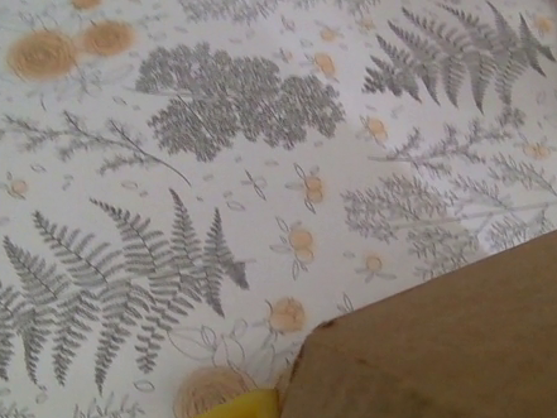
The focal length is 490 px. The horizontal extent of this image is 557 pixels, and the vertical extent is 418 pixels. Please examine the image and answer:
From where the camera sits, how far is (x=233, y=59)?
32.8 cm

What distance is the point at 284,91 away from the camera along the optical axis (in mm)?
321

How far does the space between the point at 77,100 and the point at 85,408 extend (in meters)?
0.18

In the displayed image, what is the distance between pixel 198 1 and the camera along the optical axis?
1.140 feet

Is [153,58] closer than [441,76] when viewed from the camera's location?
Yes

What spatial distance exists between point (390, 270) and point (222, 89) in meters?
0.15

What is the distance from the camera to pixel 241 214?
277mm

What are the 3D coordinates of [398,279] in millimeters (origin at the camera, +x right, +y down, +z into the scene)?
(67, 39, 271)

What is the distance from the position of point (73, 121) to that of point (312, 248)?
6.23 inches

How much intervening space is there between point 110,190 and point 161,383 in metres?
0.11

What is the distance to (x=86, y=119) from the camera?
293 millimetres

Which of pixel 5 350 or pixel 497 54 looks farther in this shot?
pixel 497 54

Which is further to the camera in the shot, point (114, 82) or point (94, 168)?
point (114, 82)

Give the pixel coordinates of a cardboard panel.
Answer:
(476, 371)

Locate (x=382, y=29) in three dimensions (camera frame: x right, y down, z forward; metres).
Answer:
(0.074, -0.128, 0.358)

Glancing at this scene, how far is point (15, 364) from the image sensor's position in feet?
0.74

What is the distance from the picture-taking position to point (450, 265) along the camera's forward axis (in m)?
0.28

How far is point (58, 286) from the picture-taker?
0.807 feet
